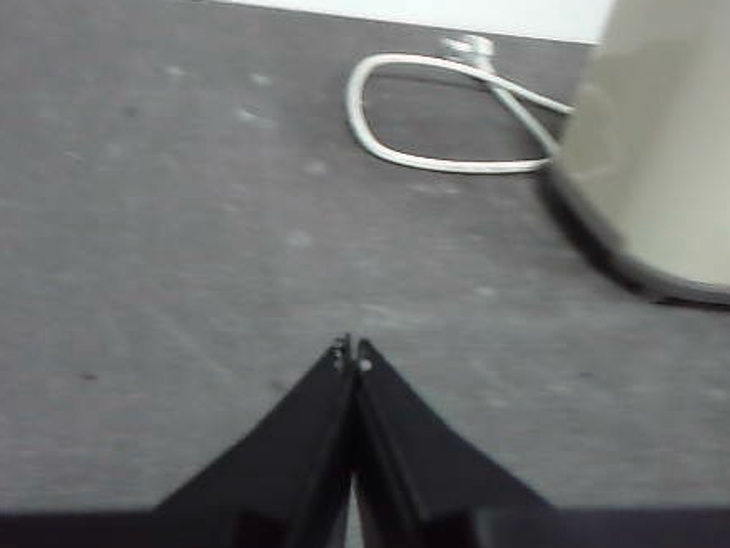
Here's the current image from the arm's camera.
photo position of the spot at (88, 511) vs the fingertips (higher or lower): lower
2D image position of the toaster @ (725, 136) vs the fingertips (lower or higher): higher
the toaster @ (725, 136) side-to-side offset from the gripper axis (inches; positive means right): 6.9
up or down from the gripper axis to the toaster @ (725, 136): down
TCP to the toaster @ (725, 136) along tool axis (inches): 9.6
